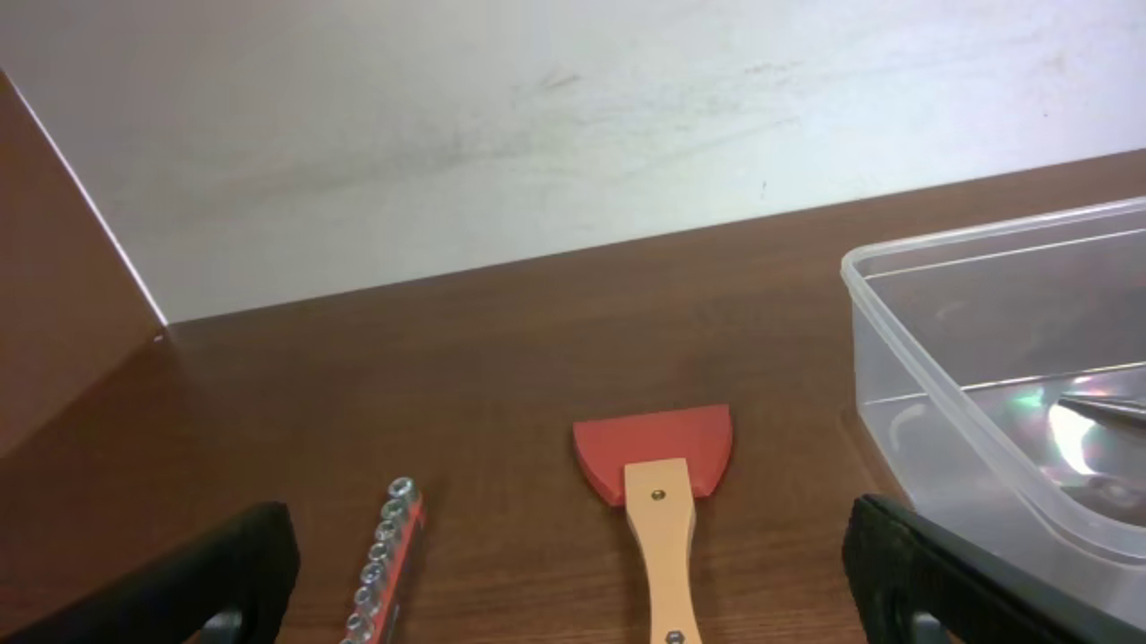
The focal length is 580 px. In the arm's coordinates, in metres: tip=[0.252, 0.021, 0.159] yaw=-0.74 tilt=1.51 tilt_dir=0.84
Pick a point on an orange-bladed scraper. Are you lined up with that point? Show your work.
Orange-bladed scraper: pixel (654, 455)
Spot straight below the gripper: below the picture
Gap right in the picture ≈ 0.015 m
Gap up in the picture ≈ 0.184 m
Picture right, in the arm's axes = (cos(yaw), sin(yaw)) = (cos(-0.74), sin(-0.74)) = (0.738, -0.674)
Picture up, in the arm's axes = (-sin(yaw), cos(yaw)) = (0.674, 0.738)
Move = gap right × picture right + gap up × picture up = 0.015 × (0.738, -0.674) + 0.184 × (0.674, 0.738) = (0.135, 0.126) m
Target = tip + move = (0.252, 0.021) + (0.135, 0.126) = (0.387, 0.147) m
Distance to move = √(0.135² + 0.126²) = 0.185 m
Lined up (within 0.02 m)? 0.185 ≥ 0.02, so no
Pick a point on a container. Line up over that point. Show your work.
Container: pixel (1000, 306)
Spot straight below the gripper: below the picture
Gap right in the picture ≈ 0.207 m
Gap up in the picture ≈ 0.204 m
Picture right, in the arm's axes = (cos(yaw), sin(yaw)) = (cos(-0.74), sin(-0.74)) = (0.738, -0.674)
Picture up, in the arm's axes = (-sin(yaw), cos(yaw)) = (0.674, 0.738)
Move = gap right × picture right + gap up × picture up = 0.207 × (0.738, -0.674) + 0.204 × (0.674, 0.738) = (0.290, 0.011) m
Target = tip + move = (0.252, 0.021) + (0.290, 0.011) = (0.542, 0.032) m
Distance to move = √(0.290² + 0.011²) = 0.290 m
Already lined up (within 0.02 m)? 0.290 ≥ 0.02, so no
